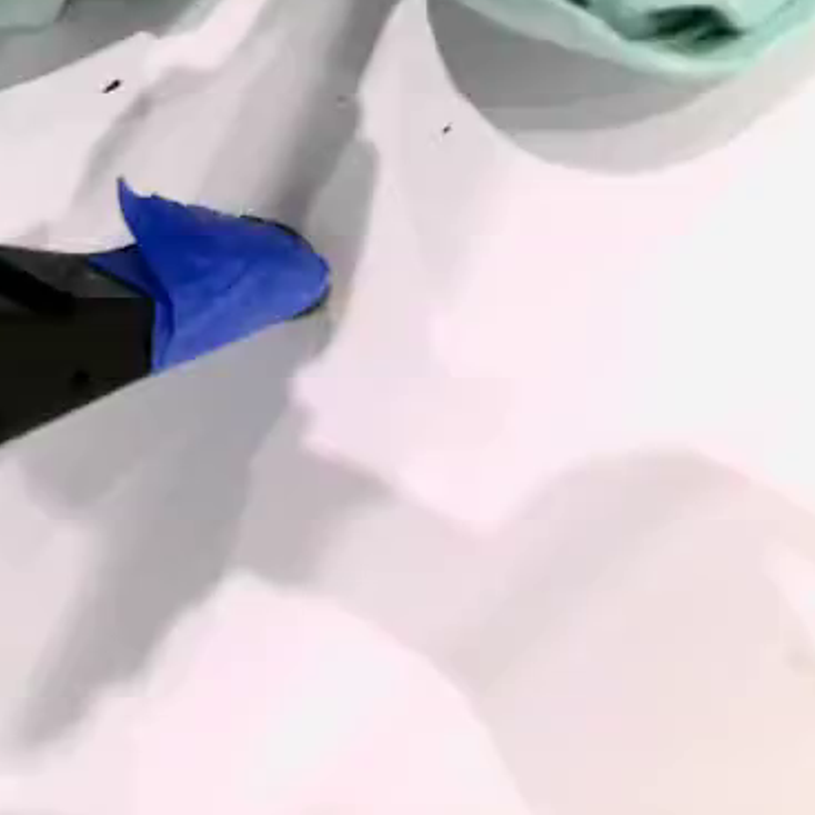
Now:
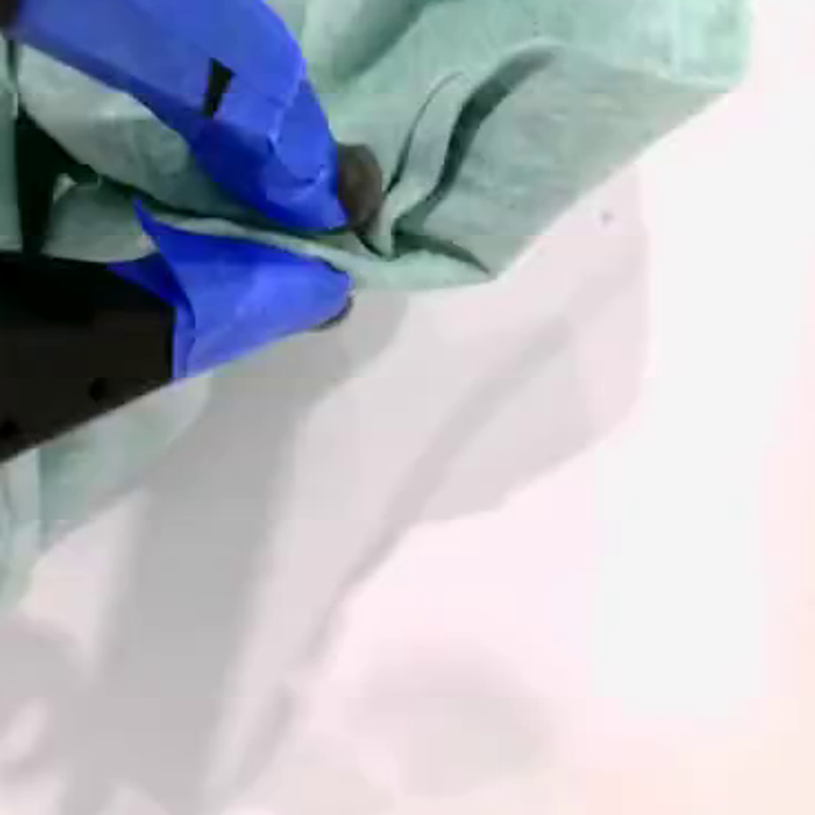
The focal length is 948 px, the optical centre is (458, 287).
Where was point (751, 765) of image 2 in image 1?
out of view
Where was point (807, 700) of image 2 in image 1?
out of view
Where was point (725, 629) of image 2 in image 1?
out of view
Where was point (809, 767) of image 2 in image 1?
out of view
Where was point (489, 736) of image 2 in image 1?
out of view
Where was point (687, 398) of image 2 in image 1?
out of view
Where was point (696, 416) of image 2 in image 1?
out of view
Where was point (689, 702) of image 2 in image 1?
out of view
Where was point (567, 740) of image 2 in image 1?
out of view
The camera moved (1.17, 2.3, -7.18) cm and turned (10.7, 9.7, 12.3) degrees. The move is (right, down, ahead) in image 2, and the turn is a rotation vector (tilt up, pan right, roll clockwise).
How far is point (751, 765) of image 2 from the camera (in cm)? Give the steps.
Match in image 1: out of view, so can't triangulate
Depth ≈ 17.5 cm
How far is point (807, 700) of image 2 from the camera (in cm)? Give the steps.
Match in image 1: out of view, so can't triangulate
Depth ≈ 17.6 cm
